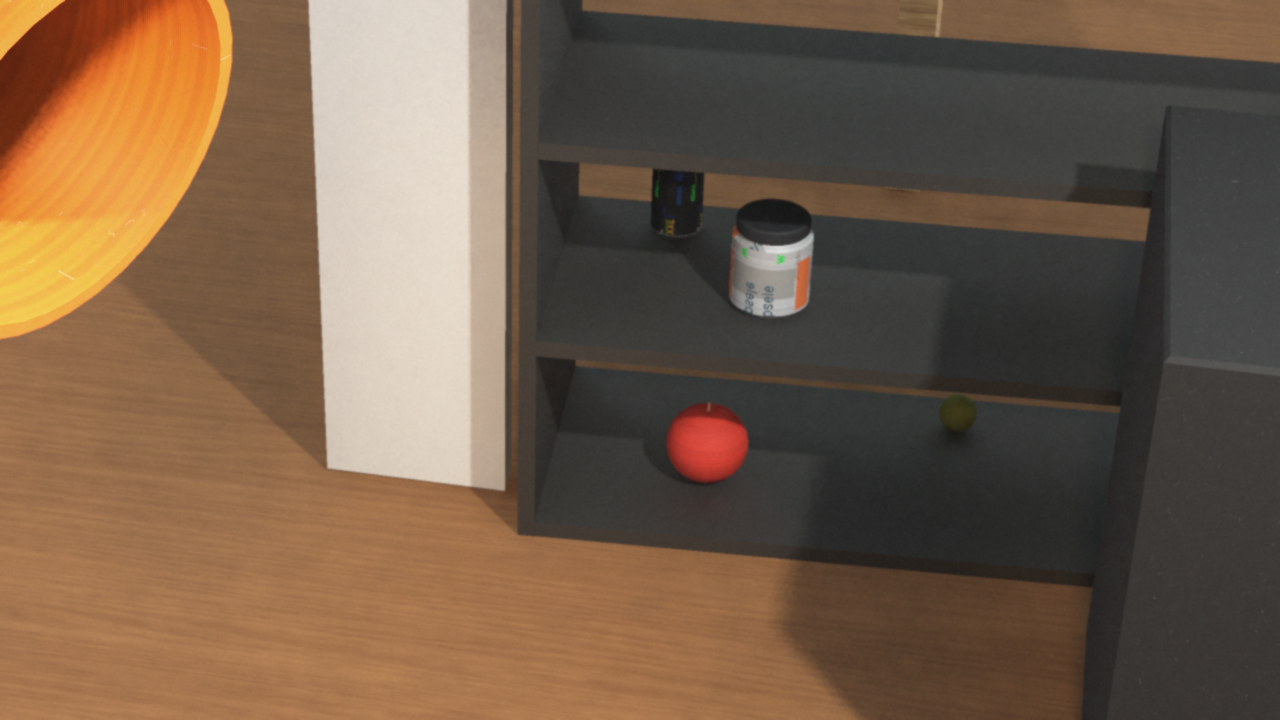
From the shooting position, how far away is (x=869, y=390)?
9.266 feet

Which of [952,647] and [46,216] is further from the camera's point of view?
[952,647]

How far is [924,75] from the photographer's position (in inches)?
98.03

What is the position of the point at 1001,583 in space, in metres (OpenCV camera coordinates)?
(0.355, 0.219, 2.528)

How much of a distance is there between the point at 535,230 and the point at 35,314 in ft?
6.299

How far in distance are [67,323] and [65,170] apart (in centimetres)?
246.0

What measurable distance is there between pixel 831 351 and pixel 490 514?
40.0 centimetres

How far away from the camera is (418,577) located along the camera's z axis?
98.71 inches

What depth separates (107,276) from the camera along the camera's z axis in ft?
1.591

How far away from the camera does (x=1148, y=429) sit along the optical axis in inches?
74.43

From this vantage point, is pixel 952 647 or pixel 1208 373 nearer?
pixel 1208 373

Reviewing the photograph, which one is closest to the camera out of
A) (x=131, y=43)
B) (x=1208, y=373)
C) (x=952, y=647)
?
(x=131, y=43)

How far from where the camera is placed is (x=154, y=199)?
48.9 cm

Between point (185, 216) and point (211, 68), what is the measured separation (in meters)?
2.680

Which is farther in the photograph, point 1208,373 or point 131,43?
point 1208,373

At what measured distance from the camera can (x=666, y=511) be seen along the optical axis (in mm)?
2586

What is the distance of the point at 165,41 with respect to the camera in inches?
18.96

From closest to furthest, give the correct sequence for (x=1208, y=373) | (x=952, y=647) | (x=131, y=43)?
(x=131, y=43) < (x=1208, y=373) < (x=952, y=647)

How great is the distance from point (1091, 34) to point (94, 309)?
151.2 cm

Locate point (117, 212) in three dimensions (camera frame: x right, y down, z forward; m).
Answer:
(-0.099, -0.028, 0.489)

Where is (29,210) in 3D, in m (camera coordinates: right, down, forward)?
(-0.116, -0.028, 0.489)

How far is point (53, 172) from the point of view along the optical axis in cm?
49.3

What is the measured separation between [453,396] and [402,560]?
0.175m
